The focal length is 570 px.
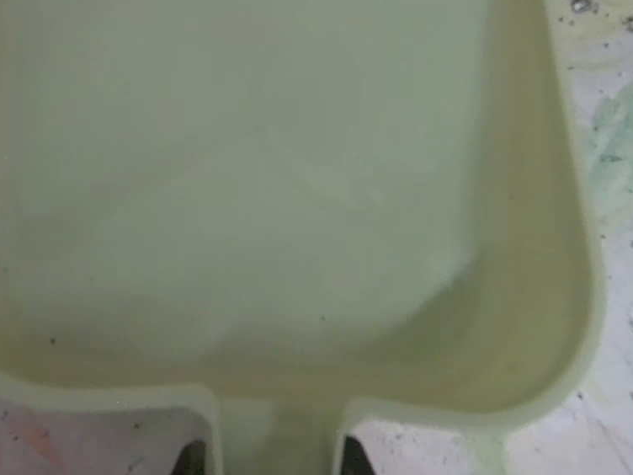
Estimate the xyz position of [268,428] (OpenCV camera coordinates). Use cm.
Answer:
(-0.8, 2.6, 8.9)

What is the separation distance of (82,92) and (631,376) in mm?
143

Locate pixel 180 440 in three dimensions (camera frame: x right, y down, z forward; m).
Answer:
(-0.030, 0.040, 0.126)

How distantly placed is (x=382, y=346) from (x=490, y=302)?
0.97 inches

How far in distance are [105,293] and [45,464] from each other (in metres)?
0.04

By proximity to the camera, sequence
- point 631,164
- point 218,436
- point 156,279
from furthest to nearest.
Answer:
1. point 631,164
2. point 156,279
3. point 218,436

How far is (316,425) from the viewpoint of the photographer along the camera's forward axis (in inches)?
3.56

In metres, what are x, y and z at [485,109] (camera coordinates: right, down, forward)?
(0.040, -0.029, 0.137)

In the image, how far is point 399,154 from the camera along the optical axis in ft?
0.43

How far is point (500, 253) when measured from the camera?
128mm

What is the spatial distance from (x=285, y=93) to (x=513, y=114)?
0.05m

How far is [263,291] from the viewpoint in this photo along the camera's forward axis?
0.12 m

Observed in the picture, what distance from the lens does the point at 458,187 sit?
13.3 centimetres

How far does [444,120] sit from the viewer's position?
0.444 feet

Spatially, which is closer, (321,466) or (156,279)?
(321,466)

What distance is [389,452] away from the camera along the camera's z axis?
13.6 cm

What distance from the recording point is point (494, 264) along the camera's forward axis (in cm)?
12.8

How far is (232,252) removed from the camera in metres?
0.12

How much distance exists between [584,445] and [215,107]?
0.371 ft

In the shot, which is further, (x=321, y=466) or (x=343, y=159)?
(x=343, y=159)

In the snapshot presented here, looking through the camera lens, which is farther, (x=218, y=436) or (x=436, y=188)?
(x=436, y=188)

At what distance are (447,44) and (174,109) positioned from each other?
0.07 meters

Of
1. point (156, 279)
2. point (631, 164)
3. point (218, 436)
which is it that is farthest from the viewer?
point (631, 164)
